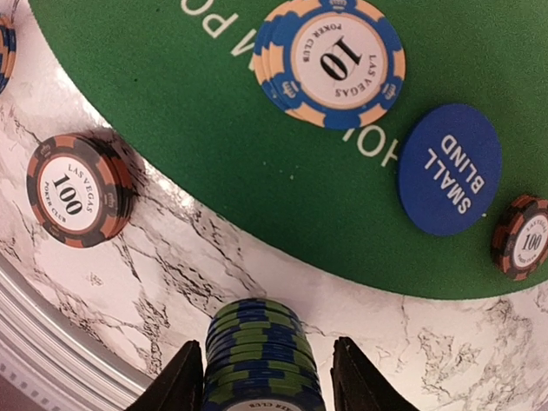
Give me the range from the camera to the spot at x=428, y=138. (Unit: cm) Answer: The spot at x=428, y=138 sits about 8.9 cm away.
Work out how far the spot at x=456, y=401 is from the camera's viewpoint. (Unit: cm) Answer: 15.9 cm.
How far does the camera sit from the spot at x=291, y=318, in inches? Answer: 4.3 in from the camera.
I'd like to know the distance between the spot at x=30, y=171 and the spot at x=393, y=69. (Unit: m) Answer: About 0.121 m apart.
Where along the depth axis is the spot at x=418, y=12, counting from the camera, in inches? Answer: It's roughly 3.1 in from the lens.
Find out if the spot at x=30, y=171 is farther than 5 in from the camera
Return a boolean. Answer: false
